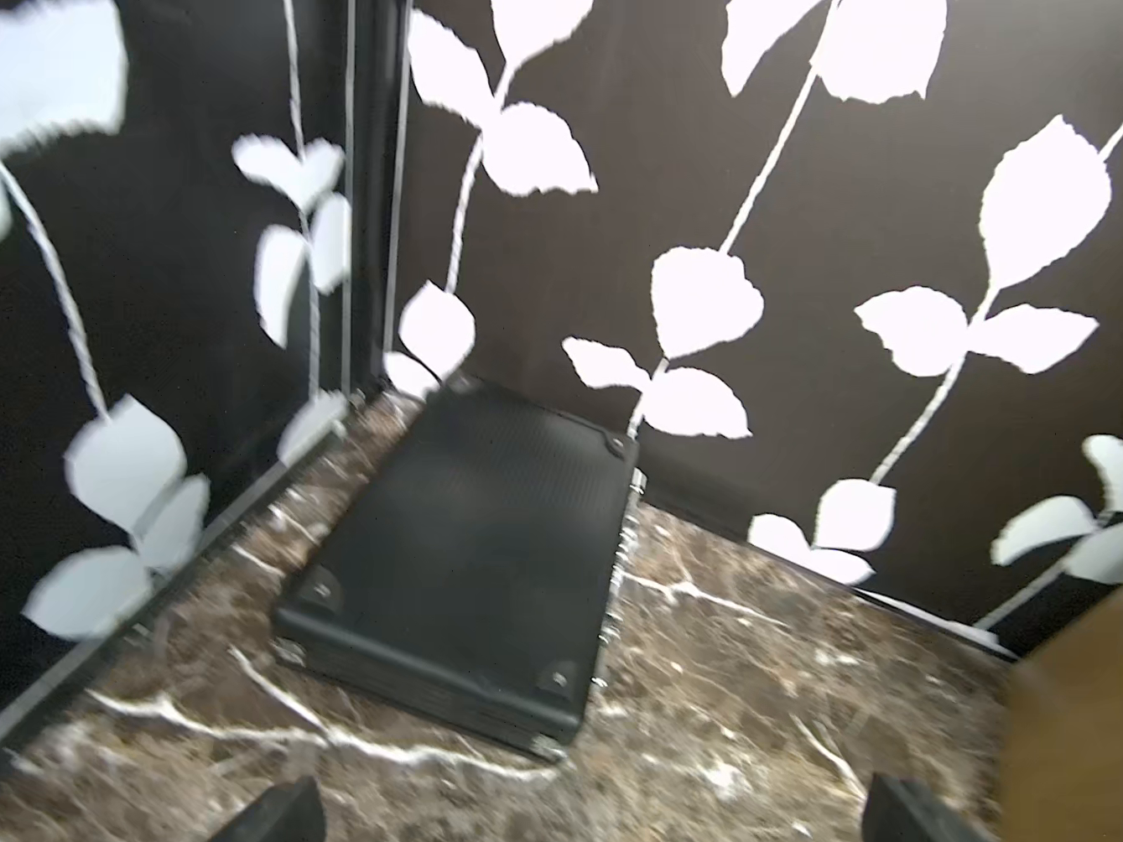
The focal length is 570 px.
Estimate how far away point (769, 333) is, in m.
0.505
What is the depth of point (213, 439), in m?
0.450
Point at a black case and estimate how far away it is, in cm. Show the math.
Pixel: (444, 607)
Opposite edges: (348, 509), (606, 606)
Apparent span = sqrt((606 - 348)**2 + (606 - 509)**2) = 276 px
Actual span ~ 19.5 cm
Distance from the camera = focal length * actual span / apparent span = 570 * 19.5 / 276 = 40.3 cm
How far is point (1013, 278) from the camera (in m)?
0.436
